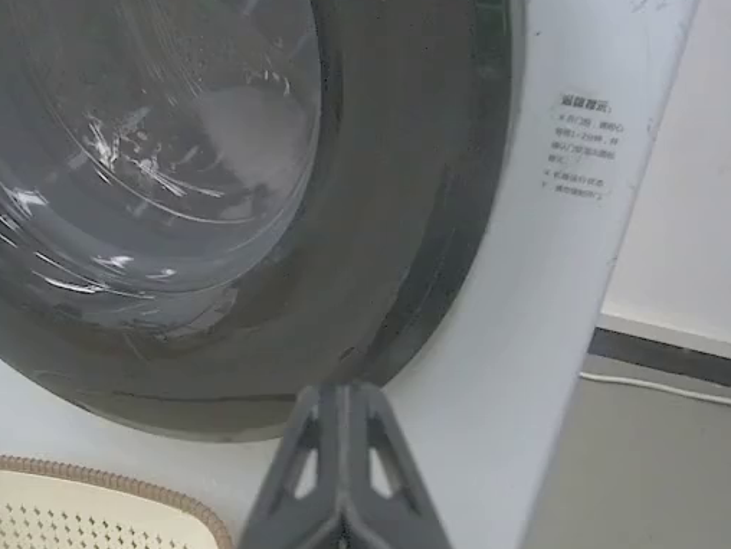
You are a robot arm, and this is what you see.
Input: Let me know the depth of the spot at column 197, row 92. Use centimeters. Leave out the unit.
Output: 44.7
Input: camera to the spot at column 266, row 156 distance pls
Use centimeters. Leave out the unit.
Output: 44.4
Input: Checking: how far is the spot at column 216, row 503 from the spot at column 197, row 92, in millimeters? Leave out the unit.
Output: 327
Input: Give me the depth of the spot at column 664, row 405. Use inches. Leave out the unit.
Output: 35.7
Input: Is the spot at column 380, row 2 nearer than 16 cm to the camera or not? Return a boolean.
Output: false
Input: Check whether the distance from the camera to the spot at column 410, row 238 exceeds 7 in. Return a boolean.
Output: true
